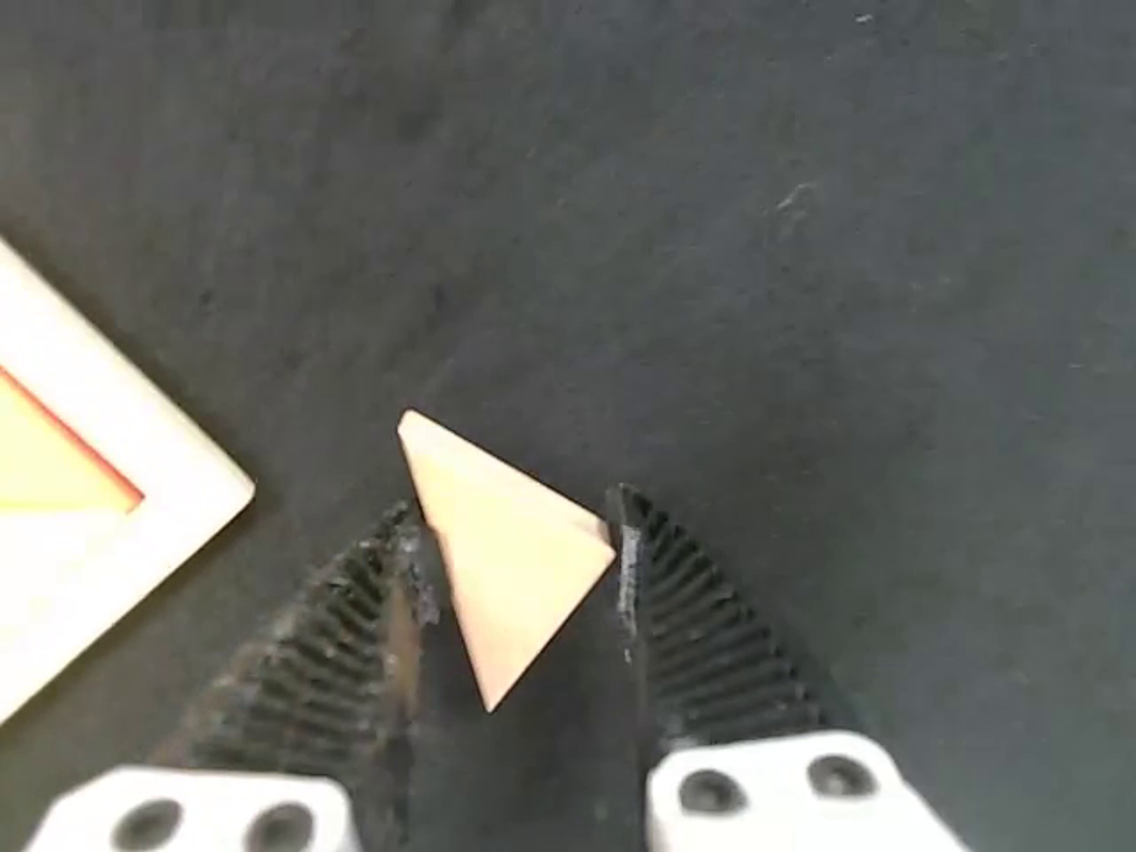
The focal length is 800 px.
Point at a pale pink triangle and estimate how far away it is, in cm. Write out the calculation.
Location: (512, 549)
Opposite edges: (444, 562), (594, 514)
Apparent size = √((594 - 444)² + (562 - 514)²) = 157 px
Actual size ≈ 2.7 cm
Distance = focal length × actual size / apparent size = 800 × 2.7 / 157 = 13.8 cm
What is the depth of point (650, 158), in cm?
14.6
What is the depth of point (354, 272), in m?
0.13
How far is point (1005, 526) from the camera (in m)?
0.19
